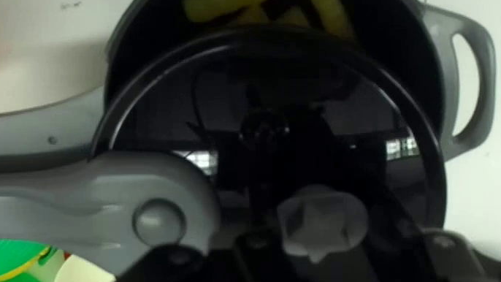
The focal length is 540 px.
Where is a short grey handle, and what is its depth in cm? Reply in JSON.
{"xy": [445, 23], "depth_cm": 17.2}
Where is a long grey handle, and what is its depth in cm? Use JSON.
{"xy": [36, 138], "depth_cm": 20.0}
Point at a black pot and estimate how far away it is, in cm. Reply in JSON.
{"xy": [404, 31], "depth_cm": 17.9}
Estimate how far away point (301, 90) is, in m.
0.178
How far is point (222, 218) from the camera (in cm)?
18.6
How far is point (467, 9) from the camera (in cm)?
24.1
